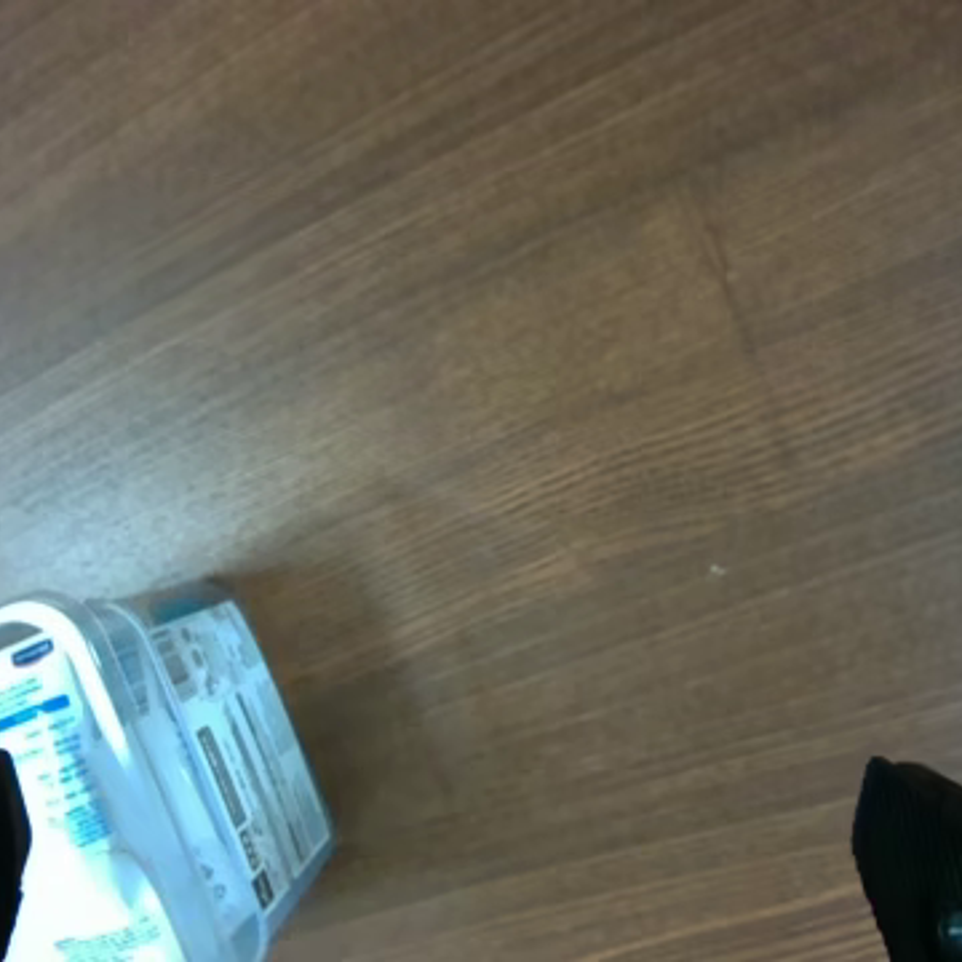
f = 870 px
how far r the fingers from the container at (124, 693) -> Approximately 17.5 cm.
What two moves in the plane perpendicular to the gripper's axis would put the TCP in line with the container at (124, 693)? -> Left by 9.5 cm, then down by 8.3 cm.
